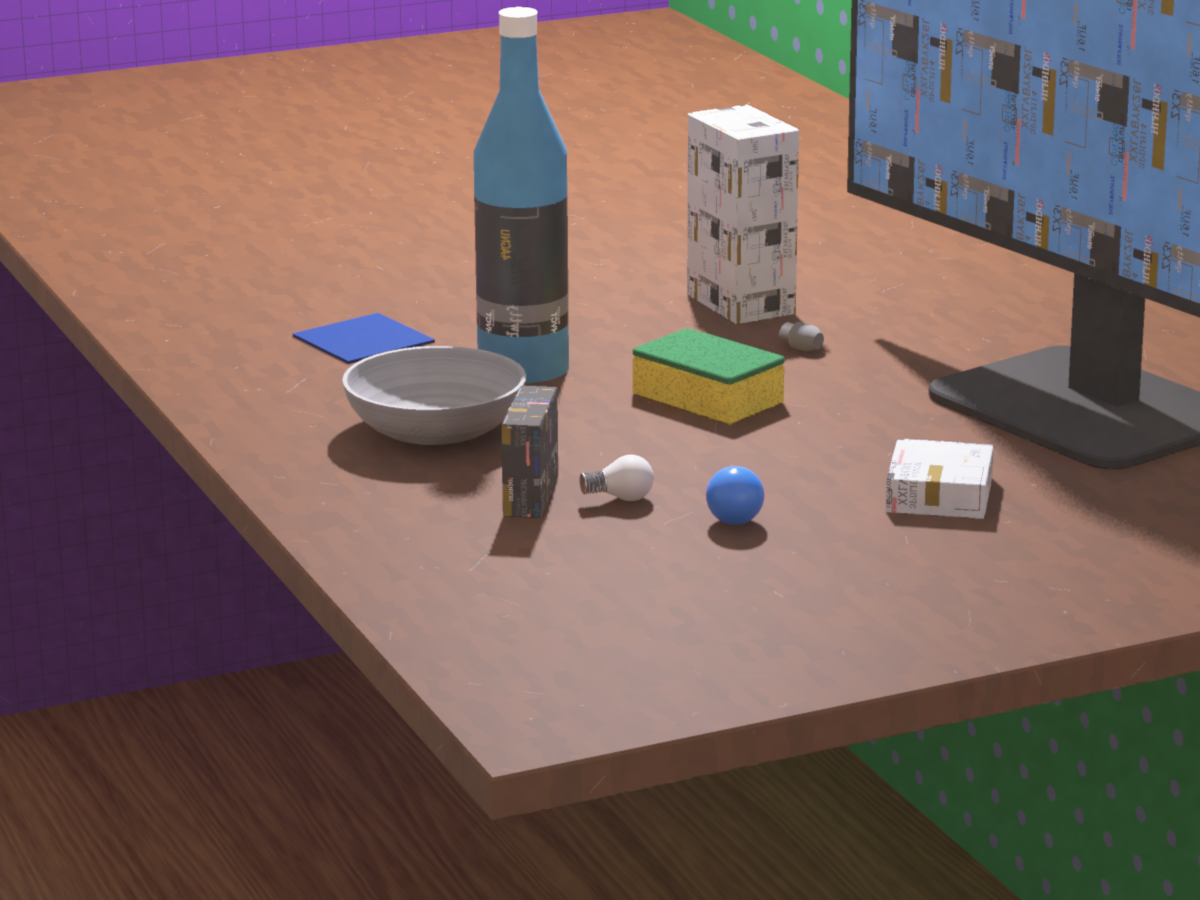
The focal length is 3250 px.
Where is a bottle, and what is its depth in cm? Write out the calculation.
Pixel: (522, 215)
Edge pixels: (474, 196), (567, 194)
Apparent span = √((567 - 474)² + (196 - 194)²) = 93 px
True span ≈ 7.5 cm
Depth = focal length × true span / apparent span = 3250 × 7.5 / 93 = 262.1 cm
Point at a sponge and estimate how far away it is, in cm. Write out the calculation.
Pixel: (708, 375)
Edge pixels: (632, 353), (783, 398)
Apparent span = √((783 - 632)² + (398 - 353)²) = 158 px
True span ≈ 12.7 cm
Depth = focal length × true span / apparent span = 3250 × 12.7 / 158 = 261.2 cm
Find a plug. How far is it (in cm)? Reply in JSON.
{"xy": [802, 336], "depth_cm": 272.3}
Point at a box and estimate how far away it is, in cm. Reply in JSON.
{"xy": [529, 451], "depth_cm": 238.2}
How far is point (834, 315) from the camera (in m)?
2.82
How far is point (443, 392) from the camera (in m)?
2.61
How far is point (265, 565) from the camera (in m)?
3.89
